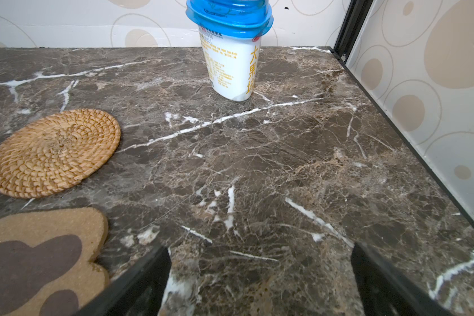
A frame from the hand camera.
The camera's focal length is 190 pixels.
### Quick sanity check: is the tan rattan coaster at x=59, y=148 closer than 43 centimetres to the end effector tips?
Yes

